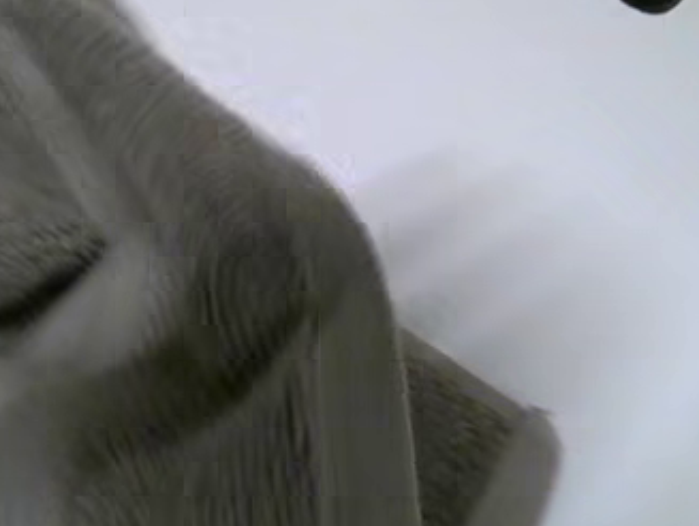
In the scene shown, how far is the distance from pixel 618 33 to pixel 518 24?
0.070 meters

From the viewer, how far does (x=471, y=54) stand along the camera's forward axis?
424 millimetres

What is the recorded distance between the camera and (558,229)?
14.66 inches

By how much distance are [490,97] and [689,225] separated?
0.110m

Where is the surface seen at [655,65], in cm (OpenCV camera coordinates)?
(17.3, -11.2, 47.5)

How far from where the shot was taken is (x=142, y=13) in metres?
0.380

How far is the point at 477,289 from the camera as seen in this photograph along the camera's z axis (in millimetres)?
343

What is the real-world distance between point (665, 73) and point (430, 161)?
18.7cm

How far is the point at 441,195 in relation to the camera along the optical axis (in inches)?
14.23

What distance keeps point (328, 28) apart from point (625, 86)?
0.550 ft

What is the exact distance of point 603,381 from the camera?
33.4 centimetres

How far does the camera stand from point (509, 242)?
360 millimetres

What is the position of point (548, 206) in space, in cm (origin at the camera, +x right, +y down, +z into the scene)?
(8.8, -2.6, 37.8)

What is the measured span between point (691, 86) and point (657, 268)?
0.506 ft

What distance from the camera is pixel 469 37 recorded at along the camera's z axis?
0.432m

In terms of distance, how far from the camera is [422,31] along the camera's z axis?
424mm

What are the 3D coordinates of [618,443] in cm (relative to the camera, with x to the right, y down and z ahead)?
(9.9, 6.6, 32.1)

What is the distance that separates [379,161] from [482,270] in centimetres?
6.4
